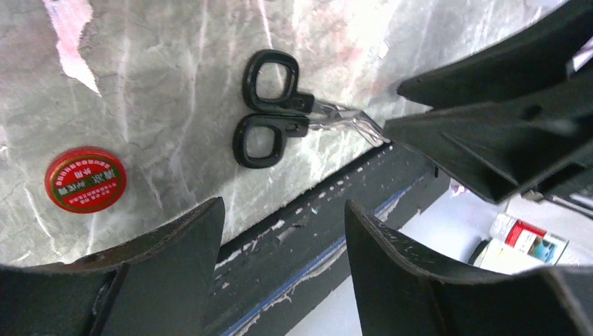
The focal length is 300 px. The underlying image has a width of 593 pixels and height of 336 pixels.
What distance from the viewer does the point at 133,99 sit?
4.74 inches

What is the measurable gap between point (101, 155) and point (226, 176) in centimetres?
6.2

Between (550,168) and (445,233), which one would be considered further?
(445,233)

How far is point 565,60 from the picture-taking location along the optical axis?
15.7 centimetres

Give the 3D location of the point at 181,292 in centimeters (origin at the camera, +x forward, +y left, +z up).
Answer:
(9.4, 3.6, -3.8)

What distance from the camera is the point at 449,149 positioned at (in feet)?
0.588

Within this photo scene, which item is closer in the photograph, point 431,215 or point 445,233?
point 431,215

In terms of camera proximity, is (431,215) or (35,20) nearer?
(35,20)

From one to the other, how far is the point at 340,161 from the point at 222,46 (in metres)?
0.122

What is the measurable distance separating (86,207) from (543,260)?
0.778 meters

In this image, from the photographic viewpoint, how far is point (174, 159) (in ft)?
0.462

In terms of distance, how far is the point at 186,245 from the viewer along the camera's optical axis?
0.098 meters

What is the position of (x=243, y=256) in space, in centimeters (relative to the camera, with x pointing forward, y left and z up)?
(19.3, 3.3, -5.5)

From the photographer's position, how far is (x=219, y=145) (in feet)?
0.504

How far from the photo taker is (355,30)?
0.184 m

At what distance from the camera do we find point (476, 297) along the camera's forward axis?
1.80 inches

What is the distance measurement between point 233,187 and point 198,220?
6.0cm

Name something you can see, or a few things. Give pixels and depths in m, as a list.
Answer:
- scissors [280,115]: 0.166 m
